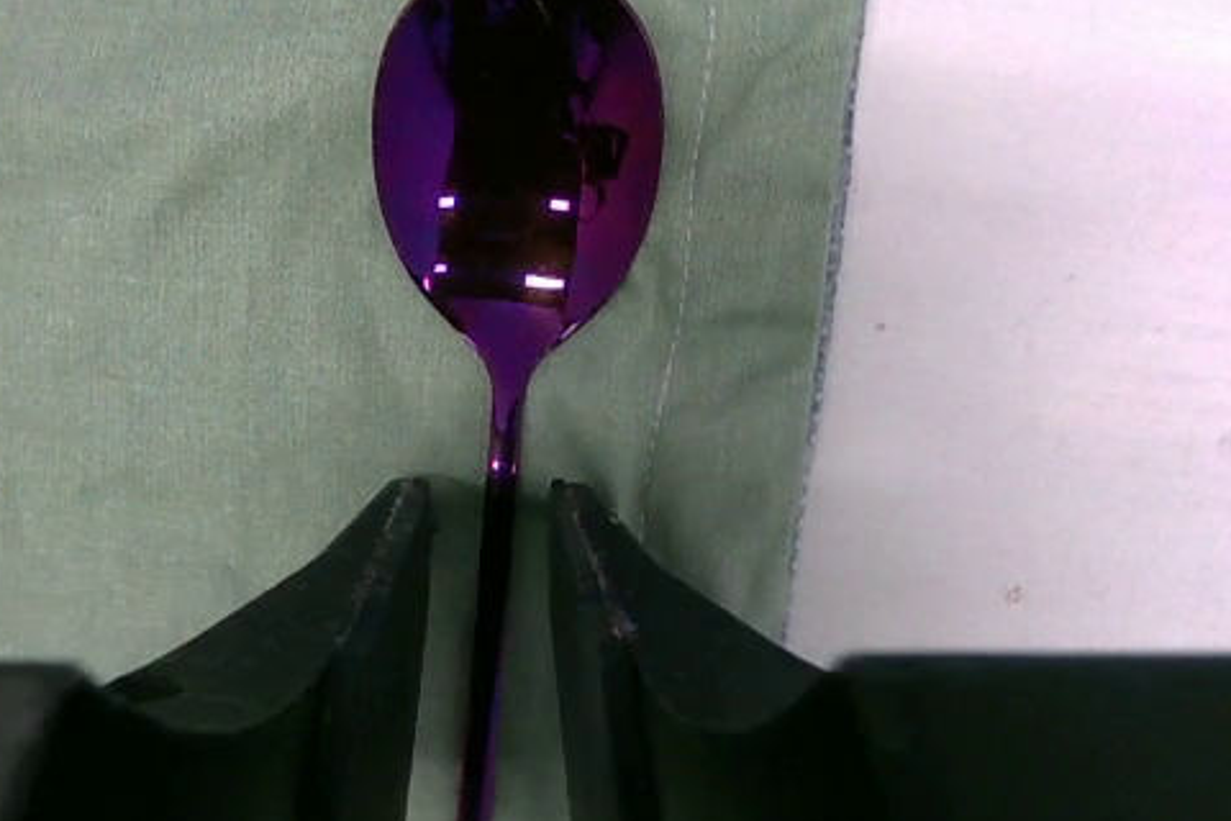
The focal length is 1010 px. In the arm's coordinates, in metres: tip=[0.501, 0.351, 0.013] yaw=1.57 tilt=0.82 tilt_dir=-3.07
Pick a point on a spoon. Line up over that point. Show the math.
Spoon: pixel (521, 126)
Spot straight below the gripper: (486, 502)
Error right in the image ≈ 0.007 m
Error up in the image ≈ 0.051 m
Image right, in the arm's axes = (cos(yaw), sin(yaw)) = (cos(1.57), sin(1.57)) = (0.001, 1.000)
Image up, in the arm's axes = (-sin(yaw), cos(yaw)) = (-1.000, 0.001)
Move = error right * image right + error up * image up = 0.007 * (0.001, 1.000) + 0.051 * (-1.000, 0.001) = (-0.051, 0.007) m
Goal = tip + move = (0.501, 0.351) + (-0.051, 0.007) = (0.450, 0.358) m
Distance to move = sqrt((-0.051)^2 + 0.007^2) = 0.051 m
Already lined up (within 0.02 m)? 0.051 >= 0.02, so no
